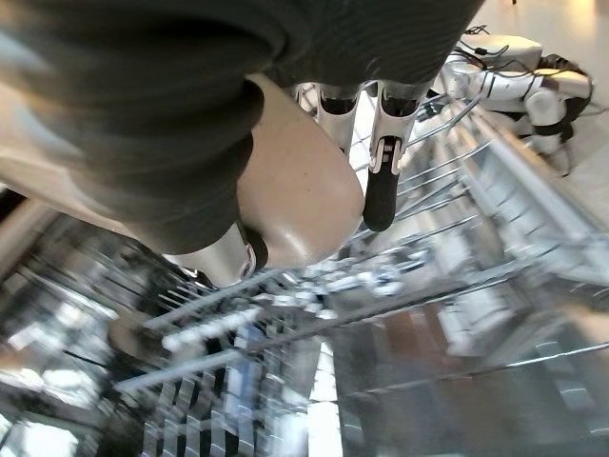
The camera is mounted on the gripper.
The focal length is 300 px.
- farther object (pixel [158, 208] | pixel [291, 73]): pixel [291, 73]
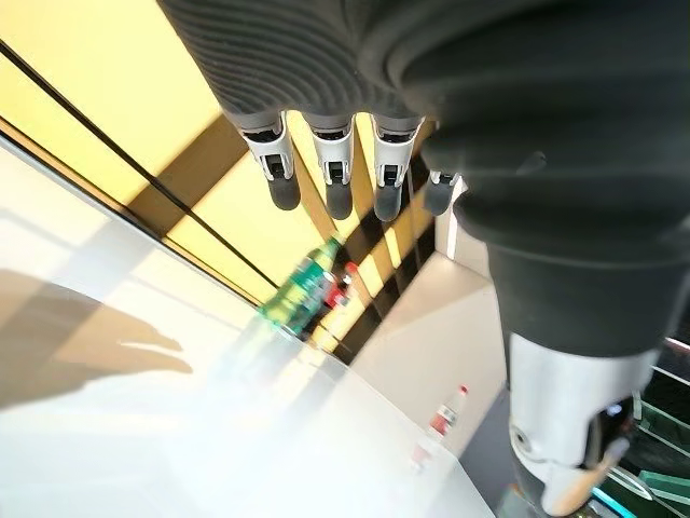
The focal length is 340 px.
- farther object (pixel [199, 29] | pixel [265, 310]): pixel [265, 310]
